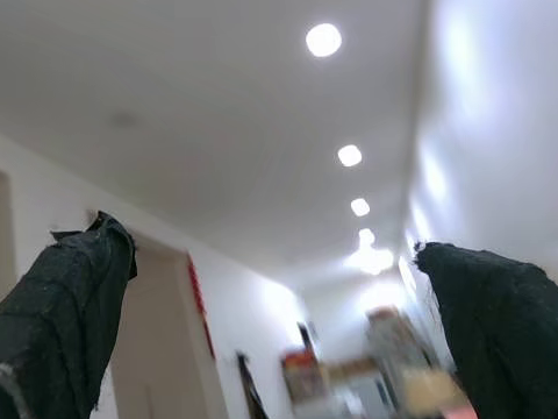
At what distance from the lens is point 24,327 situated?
0.203ft

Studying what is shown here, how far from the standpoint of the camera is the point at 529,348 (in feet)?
0.234

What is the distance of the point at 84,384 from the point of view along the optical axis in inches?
2.89

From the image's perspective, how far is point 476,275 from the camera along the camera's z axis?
85 mm

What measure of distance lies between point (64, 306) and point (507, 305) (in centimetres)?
6.8

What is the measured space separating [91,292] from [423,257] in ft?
0.246

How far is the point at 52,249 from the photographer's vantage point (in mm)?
78

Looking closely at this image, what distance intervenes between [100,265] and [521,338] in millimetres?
66

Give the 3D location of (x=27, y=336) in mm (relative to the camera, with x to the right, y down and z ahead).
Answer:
(-33, 17, 62)

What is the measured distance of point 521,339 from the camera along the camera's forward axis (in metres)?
0.073

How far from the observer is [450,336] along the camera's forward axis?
95 millimetres

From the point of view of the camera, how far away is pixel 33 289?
0.066m

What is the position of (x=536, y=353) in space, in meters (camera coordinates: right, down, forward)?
(0.036, 0.020, 0.070)

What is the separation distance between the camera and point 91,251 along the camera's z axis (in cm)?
7.4

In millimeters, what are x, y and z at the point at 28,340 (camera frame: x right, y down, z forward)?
(-33, 17, 61)
